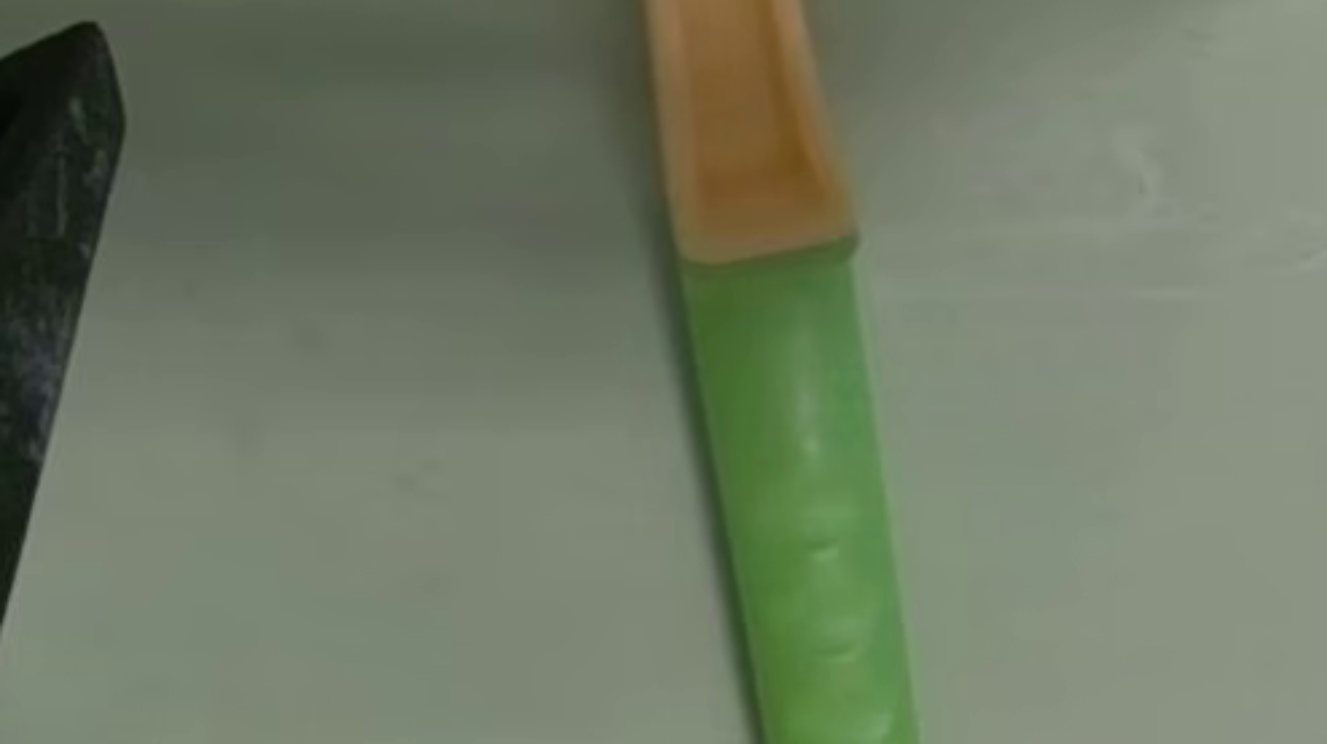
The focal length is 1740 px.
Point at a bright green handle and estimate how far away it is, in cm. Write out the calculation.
Pixel: (772, 307)
Endpoints: (734, 585), (894, 562)
Size in the image = sqrt((894 - 734)^2 + (585 - 562)^2) = 162 px
True size ≈ 1.4 cm
Distance from the camera = focal length * true size / size in the image = 1740 * 1.4 / 162 = 15.0 cm
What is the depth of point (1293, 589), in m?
0.168
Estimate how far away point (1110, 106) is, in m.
0.149
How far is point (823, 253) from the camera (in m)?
0.140
